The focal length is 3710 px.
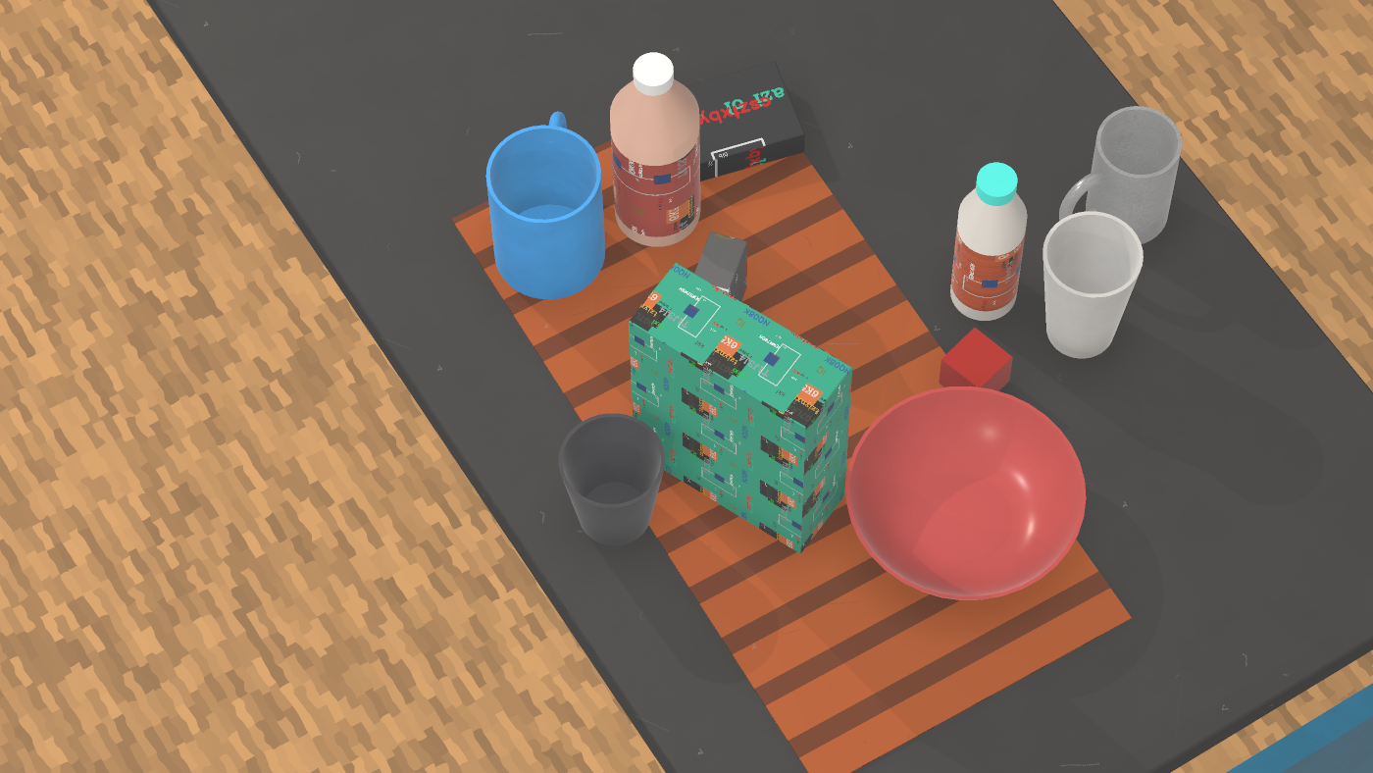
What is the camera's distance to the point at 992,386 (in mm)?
2821

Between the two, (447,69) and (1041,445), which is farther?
(447,69)

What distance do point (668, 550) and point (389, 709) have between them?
0.94 meters

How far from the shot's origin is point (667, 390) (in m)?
2.69

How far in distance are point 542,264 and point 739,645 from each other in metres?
0.34

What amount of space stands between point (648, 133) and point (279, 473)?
1114mm

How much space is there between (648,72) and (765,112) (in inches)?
8.18

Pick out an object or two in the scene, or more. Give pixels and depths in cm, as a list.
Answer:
- cup (612, 476): 279.7 cm

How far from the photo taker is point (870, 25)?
118.37 inches

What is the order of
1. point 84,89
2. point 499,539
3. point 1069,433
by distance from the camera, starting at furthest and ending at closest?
point 84,89
point 499,539
point 1069,433

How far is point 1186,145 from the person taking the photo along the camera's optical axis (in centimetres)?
396.2

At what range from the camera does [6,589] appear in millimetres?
3724

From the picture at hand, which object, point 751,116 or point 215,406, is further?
point 215,406

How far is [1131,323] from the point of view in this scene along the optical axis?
9.423 ft

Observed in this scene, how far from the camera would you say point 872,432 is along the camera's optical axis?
277.3 centimetres

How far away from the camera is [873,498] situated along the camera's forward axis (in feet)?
9.11

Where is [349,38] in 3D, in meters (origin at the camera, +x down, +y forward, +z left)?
(-0.281, 3.006, 0.273)

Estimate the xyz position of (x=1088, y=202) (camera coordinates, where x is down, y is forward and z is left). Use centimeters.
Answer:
(-14.4, 290.3, -31.4)
